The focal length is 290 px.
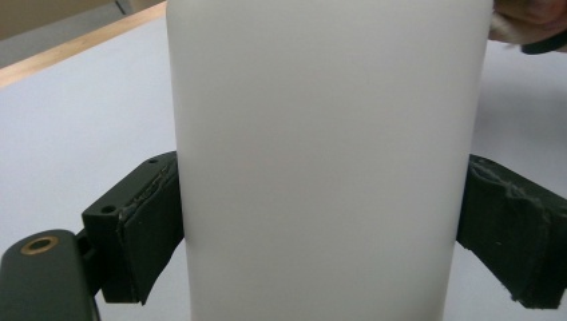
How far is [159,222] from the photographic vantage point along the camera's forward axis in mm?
77

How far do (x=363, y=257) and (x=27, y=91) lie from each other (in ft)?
1.17

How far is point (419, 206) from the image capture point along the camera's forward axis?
6.5 cm

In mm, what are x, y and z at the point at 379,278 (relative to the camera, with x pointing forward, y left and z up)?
(66, -22, -27)

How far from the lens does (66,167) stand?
21.2 cm

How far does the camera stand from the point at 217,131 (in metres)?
0.06

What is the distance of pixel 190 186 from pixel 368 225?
43 mm

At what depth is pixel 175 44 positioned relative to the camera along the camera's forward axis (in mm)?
65

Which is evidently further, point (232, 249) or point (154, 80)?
point (154, 80)

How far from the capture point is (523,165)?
20.1cm

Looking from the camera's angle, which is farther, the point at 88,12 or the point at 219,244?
the point at 88,12

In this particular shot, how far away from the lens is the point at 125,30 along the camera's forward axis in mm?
412

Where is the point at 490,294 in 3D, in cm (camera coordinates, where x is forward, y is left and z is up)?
(14.6, -10.5, -6.8)

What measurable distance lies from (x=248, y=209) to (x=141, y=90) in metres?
0.26

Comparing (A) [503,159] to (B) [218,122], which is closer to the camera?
(B) [218,122]

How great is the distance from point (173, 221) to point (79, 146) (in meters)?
0.20

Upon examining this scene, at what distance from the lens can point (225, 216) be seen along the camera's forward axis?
0.221 feet

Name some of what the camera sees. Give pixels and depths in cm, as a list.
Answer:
- white container (328,154): 5.8 cm
